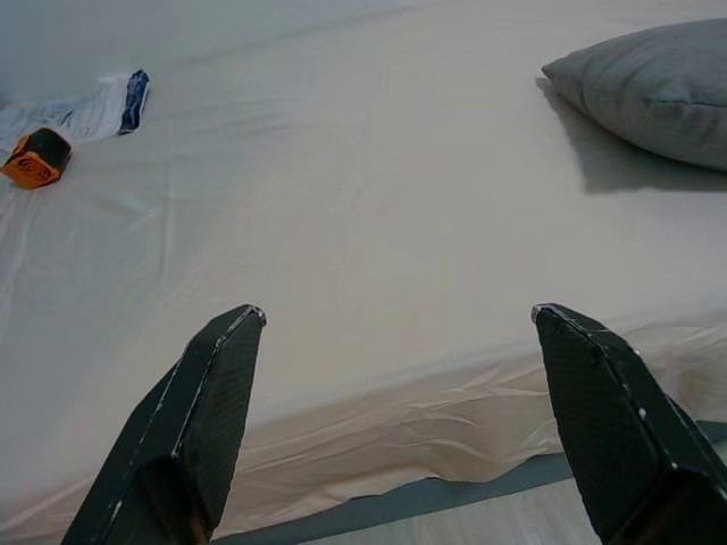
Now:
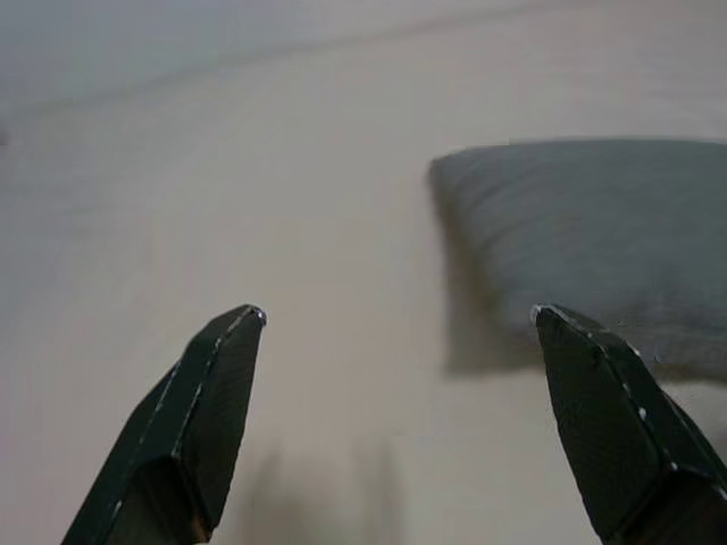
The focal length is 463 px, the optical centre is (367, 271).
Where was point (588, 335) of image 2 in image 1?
on the gripper
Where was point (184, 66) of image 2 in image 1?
[285, 25]
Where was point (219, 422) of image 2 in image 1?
on the gripper
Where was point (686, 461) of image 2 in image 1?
on the gripper
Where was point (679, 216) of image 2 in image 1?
out of view
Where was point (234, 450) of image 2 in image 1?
on the gripper
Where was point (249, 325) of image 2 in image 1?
on the gripper
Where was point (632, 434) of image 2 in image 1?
on the gripper
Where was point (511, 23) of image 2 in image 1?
out of view
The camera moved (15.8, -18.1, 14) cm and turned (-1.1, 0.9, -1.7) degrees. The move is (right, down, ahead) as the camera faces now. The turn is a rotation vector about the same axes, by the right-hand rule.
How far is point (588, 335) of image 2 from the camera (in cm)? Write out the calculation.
Same point in image 1: it moves with the camera, so can't triangulate
Estimated depth: about 8.7 cm
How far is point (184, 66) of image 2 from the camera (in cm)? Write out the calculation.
Same point in image 1: (285, 25)
Lens distortion: small
With the camera's turn undone = (285, 25) rotated by (1.1, -0.9, 1.7) degrees = (284, 10)
Parallax in x = 284 - 184 = 100 px
Pixels from centre = 284 - 367 = -83 px
Depth = (focal length * move right - pixels from centre * move ahead) / parallax = (463 * 15.8 - (-83) * 14) / 100 = (7315.4 - (-1162)) / 100 = 8477.4 / 100 = 84.8 cm
